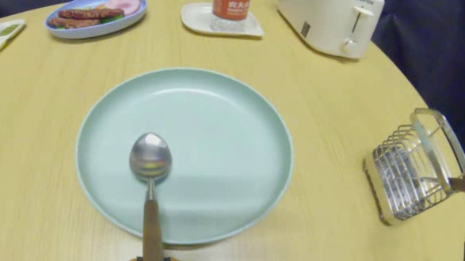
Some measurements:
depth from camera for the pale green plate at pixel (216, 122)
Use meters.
It's roughly 0.281 m from the lens.

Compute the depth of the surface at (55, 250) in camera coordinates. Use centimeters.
I'd say 15.7 cm.

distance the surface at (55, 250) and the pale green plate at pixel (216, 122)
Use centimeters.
I'd say 22.2 cm.

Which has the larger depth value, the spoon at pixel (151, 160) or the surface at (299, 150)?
The surface at (299, 150) is more distant.

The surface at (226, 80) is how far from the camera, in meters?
Somewhere near 0.296 m.

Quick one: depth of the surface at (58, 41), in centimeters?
Depth: 35.8 cm.

